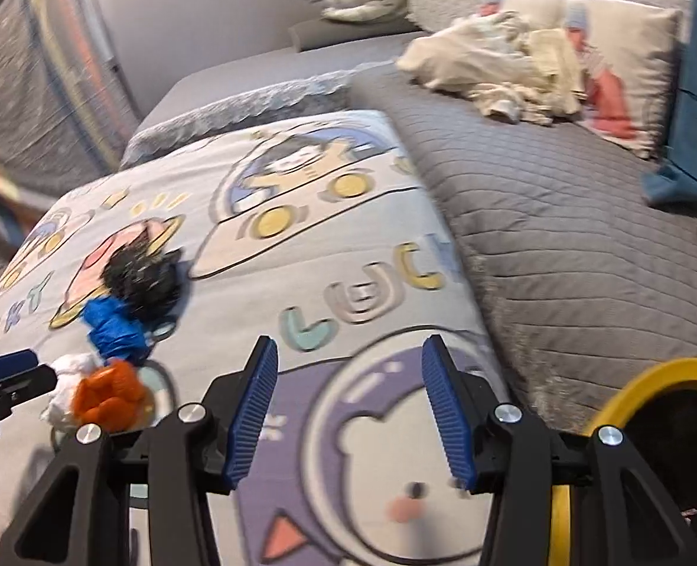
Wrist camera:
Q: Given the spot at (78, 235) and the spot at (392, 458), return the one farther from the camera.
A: Farther: the spot at (78, 235)
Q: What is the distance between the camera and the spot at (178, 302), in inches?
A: 12.3 inches.
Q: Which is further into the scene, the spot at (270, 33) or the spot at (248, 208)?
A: My answer is the spot at (270, 33).
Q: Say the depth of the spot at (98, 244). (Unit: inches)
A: Its depth is about 16.3 inches.
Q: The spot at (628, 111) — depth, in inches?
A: I'd estimate 21.7 inches.
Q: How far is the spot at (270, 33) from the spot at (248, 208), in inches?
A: I get 79.6 inches.
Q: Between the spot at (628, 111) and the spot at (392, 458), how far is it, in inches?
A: The distance is about 32.9 inches.
